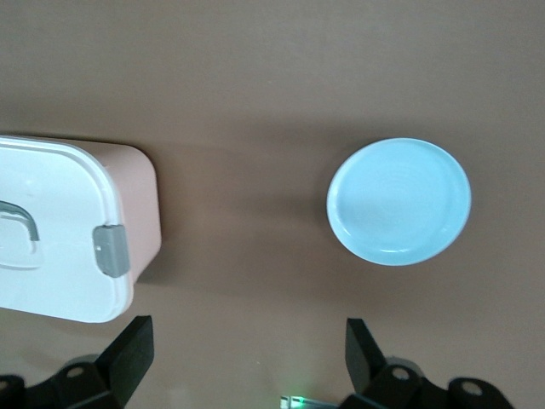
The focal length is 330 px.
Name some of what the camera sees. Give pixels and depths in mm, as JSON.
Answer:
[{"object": "blue plate", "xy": [398, 201], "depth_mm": 458}]

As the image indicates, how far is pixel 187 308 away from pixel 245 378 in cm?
18.7

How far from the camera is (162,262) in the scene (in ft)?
1.880

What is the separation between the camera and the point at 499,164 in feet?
1.386

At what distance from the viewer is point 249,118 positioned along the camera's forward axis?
0.457 metres

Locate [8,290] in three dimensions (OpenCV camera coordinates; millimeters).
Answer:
(-355, 114, 437)

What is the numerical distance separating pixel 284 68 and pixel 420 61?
0.166 metres

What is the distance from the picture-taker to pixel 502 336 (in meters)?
0.511

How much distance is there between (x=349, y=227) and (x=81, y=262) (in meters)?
0.356

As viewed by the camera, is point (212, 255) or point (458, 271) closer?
point (458, 271)

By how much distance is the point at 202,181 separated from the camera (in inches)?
19.83

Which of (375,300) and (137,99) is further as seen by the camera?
(375,300)

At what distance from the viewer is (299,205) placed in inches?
19.34

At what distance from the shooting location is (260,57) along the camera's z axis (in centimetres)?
42.6

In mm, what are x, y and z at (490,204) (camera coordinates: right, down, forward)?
(293, -1, 442)

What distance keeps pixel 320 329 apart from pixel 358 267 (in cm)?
13.9

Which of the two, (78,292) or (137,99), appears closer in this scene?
(78,292)

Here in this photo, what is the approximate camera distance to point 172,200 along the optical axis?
1.723 feet
